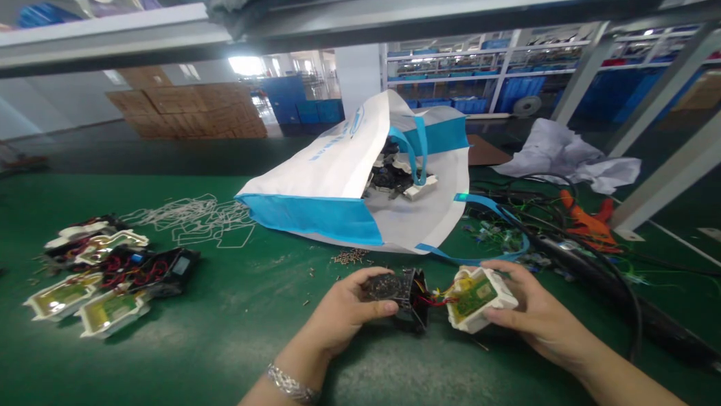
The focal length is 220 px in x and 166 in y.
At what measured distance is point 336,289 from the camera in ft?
0.886

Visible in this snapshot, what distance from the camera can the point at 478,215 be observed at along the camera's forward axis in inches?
18.13

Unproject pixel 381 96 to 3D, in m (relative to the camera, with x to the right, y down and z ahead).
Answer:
(0.033, -0.222, 0.321)

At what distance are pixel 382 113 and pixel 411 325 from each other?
1.257ft

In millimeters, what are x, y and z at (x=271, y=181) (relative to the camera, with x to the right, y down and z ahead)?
(-176, -58, 426)

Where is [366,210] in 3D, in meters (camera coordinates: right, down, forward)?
(0.007, 0.011, 0.271)

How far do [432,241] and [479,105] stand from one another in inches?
217.66

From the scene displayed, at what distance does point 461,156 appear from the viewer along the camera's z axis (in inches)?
18.92

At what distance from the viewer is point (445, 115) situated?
0.450 metres

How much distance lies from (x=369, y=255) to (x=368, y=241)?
0.430 feet

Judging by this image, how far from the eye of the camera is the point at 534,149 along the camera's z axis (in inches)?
21.84

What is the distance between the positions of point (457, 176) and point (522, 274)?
12.05 inches

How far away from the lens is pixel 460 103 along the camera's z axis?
435.5cm

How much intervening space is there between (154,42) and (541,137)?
86.4cm

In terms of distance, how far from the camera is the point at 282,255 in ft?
1.423

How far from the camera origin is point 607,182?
52.6 centimetres

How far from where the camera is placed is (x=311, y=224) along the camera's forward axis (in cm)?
37.8

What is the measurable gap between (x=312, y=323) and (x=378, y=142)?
0.296 meters

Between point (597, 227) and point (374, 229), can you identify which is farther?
point (597, 227)
